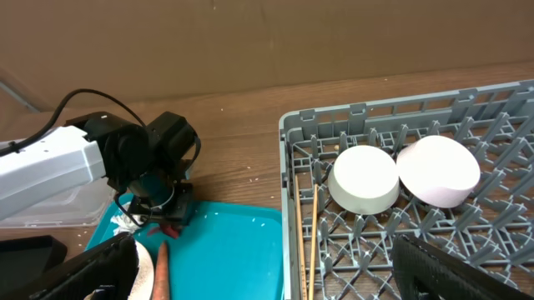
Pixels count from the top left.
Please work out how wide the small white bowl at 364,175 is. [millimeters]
roughly 107 millimeters

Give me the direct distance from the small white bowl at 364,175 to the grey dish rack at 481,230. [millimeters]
roughly 204 millimeters

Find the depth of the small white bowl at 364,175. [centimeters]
roughly 42.8 centimeters

